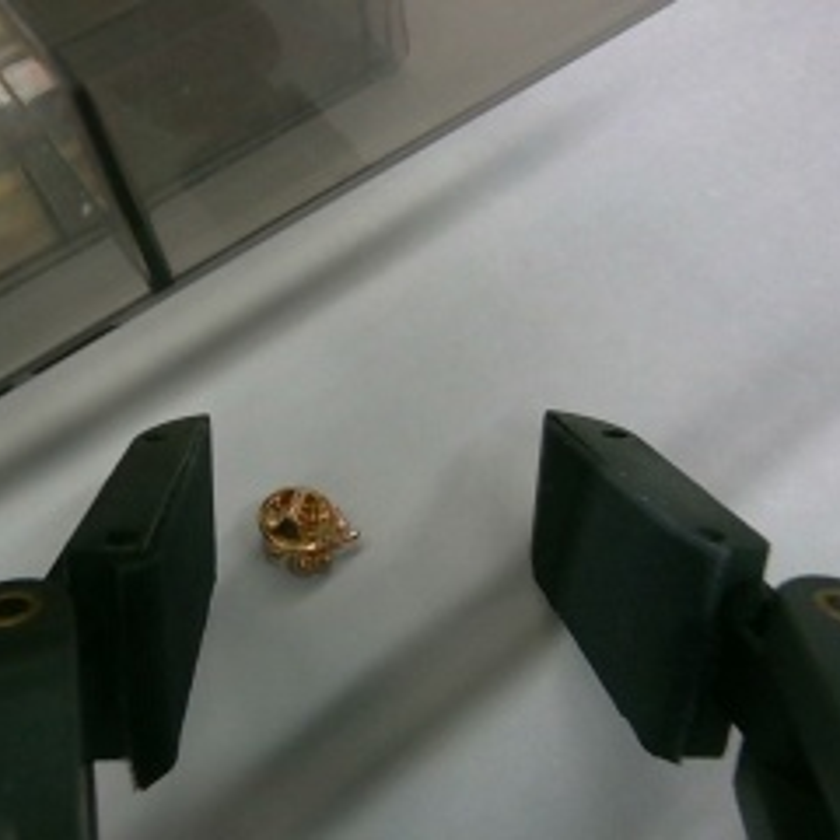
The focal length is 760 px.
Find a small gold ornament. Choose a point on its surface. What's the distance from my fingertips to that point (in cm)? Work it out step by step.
Where the fingertips would meet: at (383, 464), depth ~ 11.2 cm
Small gold ornament: at (306, 526), depth ~ 11.1 cm
Ahead = object depth - fingertip depth = 11.1 - 11.2 = -0.1 cm
Right of the fingertips ~ -1.1 cm
Down from the fingertips ~ 0.9 cm
Straight-line distance = sqrt(ahead**2 + right**2 + down**2) = sqrt((-0.1)**2 + (-1.1)**2 + 0.9**2) = 1.4 cm
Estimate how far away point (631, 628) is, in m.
0.074
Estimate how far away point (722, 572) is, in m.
0.063
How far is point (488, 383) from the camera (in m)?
0.125
